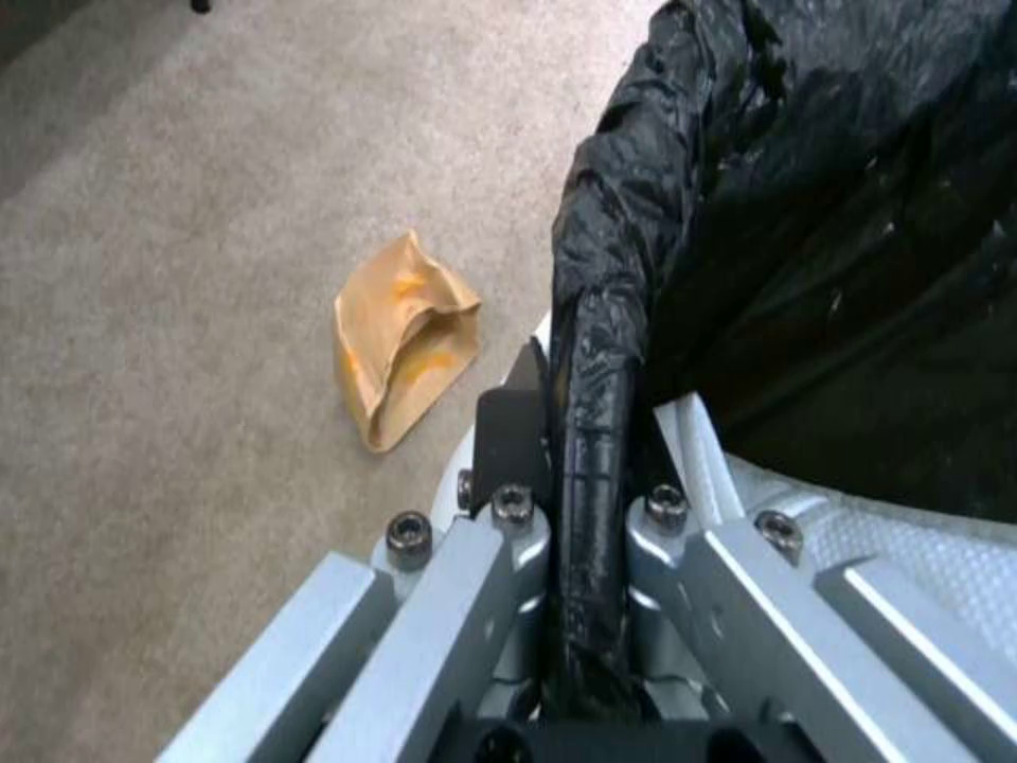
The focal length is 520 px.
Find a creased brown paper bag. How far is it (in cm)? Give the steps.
Pixel: (404, 330)
Endpoints: (341, 289), (442, 390)
Apparent size = √((442 - 341)² + (390 - 289)²) = 143 px
Physical size ≈ 13.3 cm
Depth = focal length · physical size / apparent size = 520 · 13.3 / 143 = 48.4 cm
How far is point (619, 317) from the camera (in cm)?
10.7
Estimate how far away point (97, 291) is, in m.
0.517
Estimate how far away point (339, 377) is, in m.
0.481
